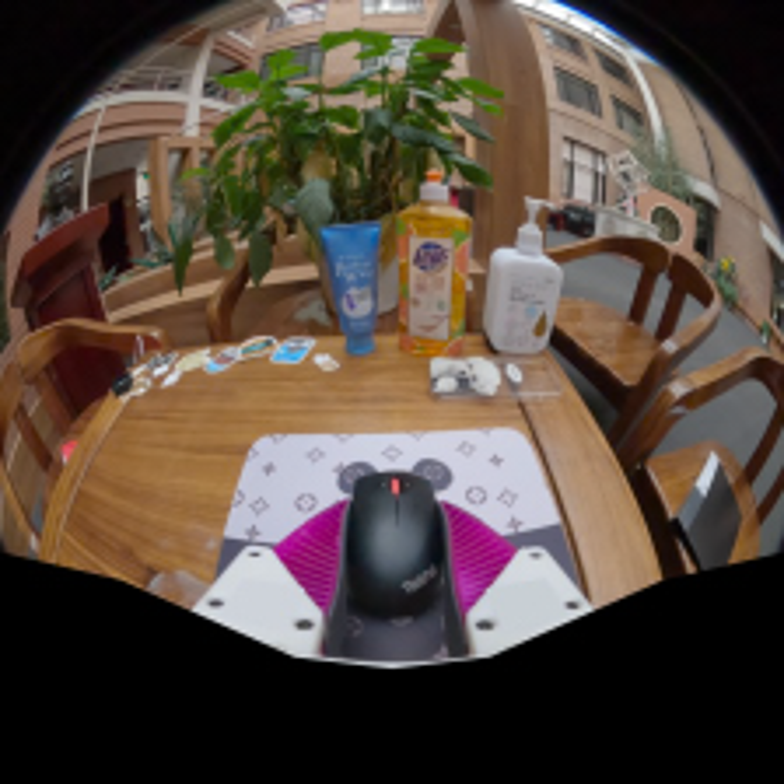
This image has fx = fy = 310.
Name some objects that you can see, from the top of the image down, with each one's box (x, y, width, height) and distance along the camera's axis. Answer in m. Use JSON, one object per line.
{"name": "orange dish soap bottle", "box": [396, 172, 76, 185], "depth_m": 0.286}
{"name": "white pump bottle", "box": [483, 196, 81, 158], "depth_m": 0.315}
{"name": "blue squeeze tube", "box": [322, 220, 60, 137], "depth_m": 0.308}
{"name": "wooden chair", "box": [546, 238, 175, 210], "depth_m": 0.710}
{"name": "sticker", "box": [270, 336, 45, 28], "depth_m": 0.399}
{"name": "sticker", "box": [242, 336, 34, 24], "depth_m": 0.412}
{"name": "sticker", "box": [203, 346, 39, 28], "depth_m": 0.400}
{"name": "sticker", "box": [175, 350, 35, 21], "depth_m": 0.400}
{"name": "sticker", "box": [315, 354, 25, 17], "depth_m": 0.375}
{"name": "patterned mouse pad", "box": [217, 427, 361, 235], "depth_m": 0.234}

